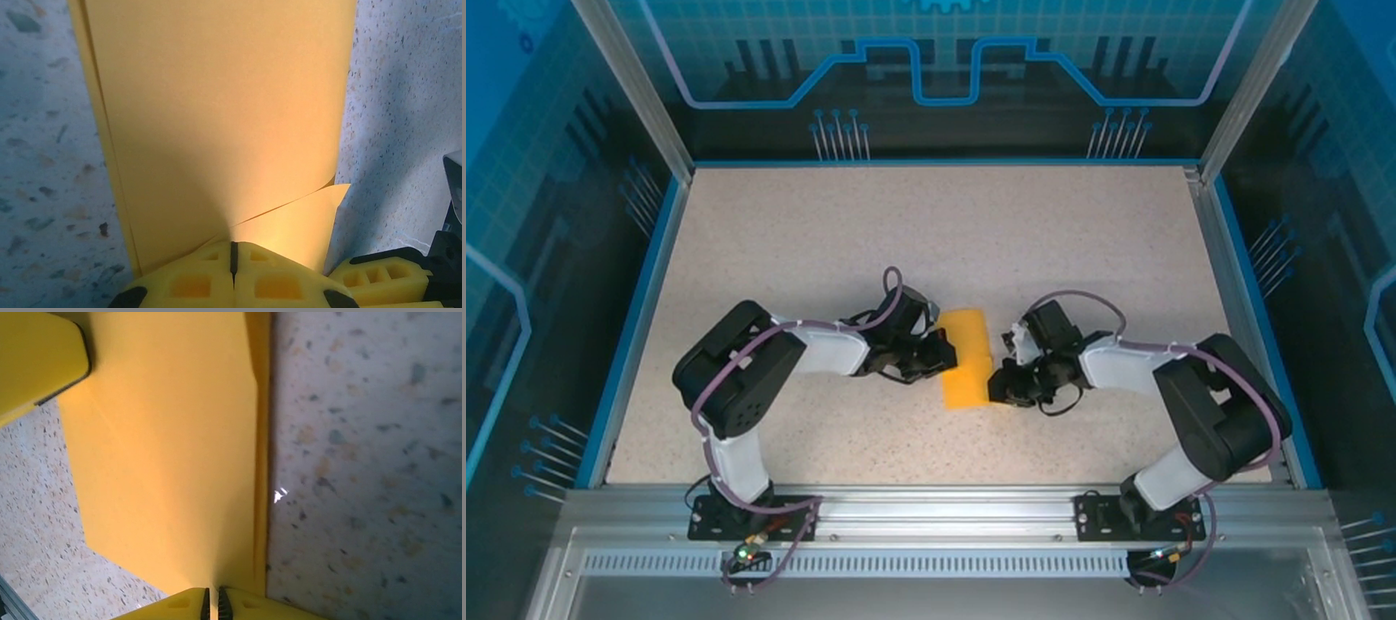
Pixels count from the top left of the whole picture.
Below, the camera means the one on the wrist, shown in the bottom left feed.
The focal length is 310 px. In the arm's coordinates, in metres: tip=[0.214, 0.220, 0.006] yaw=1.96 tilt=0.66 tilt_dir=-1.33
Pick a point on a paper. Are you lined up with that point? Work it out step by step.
Paper: pixel (172, 447)
Spot straight below the gripper: (218, 600)
Error right in the image ≈ -0.015 m
Error up in the image ≈ 0.046 m
Image right, in the arm's axes = (cos(yaw), sin(yaw)) = (cos(1.96), sin(1.96)) = (-0.379, 0.925)
Image up, in the arm's axes = (-sin(yaw), cos(yaw)) = (-0.925, -0.379)
Move = error right * image right + error up * image up = -0.015 * (-0.379, 0.925) + 0.046 * (-0.925, -0.379) = (-0.037, -0.031) m
New position = tip + move = (0.214, 0.220) + (-0.037, -0.031) = (0.177, 0.189) m
Length of the move = sqrt((-0.037)^2 + (-0.031)^2) = 0.048 m
Lined up (within 0.02 m)? 0.048 >= 0.02, so no
